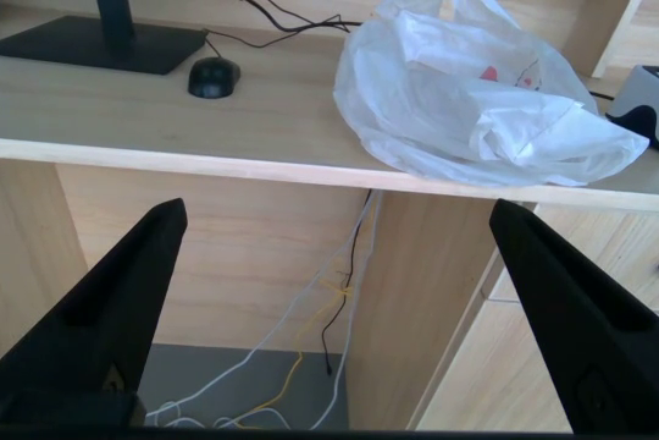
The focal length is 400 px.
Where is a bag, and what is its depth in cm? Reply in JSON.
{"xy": [483, 99], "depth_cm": 23.5}
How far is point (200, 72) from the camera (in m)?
0.434
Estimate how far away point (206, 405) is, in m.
1.080
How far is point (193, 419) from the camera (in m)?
1.061
